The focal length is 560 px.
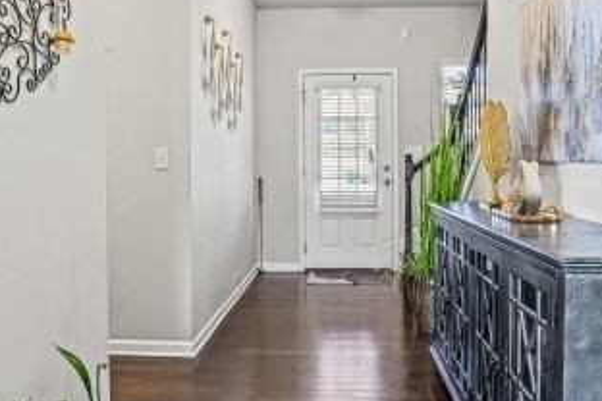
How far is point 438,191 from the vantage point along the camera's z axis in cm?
356

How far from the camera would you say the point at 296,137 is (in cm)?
578

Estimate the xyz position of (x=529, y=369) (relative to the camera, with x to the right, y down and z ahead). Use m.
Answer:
(0.63, 0.46, 1.52)

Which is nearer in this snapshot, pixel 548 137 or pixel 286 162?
pixel 548 137

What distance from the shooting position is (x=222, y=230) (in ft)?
14.0

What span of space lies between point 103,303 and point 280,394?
1.06 metres

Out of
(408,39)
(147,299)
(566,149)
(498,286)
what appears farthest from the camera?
(408,39)

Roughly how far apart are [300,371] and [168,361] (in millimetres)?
770

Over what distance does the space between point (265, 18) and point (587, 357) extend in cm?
510

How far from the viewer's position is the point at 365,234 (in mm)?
5791

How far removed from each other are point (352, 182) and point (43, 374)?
4318 mm

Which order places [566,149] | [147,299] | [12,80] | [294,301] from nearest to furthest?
[12,80] < [566,149] < [147,299] < [294,301]

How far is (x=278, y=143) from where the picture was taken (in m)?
5.82

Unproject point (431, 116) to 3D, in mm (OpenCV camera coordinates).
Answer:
(1334, -858, 5618)

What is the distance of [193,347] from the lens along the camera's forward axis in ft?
11.0

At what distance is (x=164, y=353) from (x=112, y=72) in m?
1.68

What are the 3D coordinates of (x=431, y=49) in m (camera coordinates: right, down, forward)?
(1.33, -1.55, 5.59)

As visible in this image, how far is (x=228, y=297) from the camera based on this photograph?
14.3 ft

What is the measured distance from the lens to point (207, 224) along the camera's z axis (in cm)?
376

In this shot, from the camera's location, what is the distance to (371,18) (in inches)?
222

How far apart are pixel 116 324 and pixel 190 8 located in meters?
1.91

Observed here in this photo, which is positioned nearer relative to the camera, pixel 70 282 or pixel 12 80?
pixel 12 80

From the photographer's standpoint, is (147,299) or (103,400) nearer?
(103,400)
